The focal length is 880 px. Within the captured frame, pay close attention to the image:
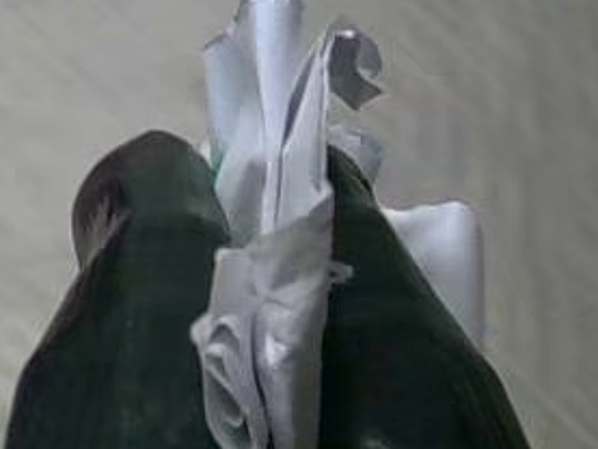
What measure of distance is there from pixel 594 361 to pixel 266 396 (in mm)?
529

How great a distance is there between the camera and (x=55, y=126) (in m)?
0.68

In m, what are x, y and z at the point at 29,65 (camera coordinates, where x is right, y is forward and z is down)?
(-0.237, 0.744, -0.138)

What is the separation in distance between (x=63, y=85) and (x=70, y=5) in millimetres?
145

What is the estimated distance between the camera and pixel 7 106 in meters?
0.69

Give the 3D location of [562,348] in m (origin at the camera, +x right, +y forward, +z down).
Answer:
(0.152, 0.562, 0.072)

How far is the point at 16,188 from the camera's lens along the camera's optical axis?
61.4 cm

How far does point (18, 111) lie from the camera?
690mm

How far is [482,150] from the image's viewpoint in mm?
712

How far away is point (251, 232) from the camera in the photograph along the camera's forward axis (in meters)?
0.08

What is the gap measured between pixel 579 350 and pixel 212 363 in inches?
20.99

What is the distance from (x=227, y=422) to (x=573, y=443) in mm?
484

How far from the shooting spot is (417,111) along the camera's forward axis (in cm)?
74.4

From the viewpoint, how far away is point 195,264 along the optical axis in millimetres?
67

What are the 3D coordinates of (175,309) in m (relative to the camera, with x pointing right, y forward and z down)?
(-0.009, 0.063, 0.006)

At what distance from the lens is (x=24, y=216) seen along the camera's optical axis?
0.59 m
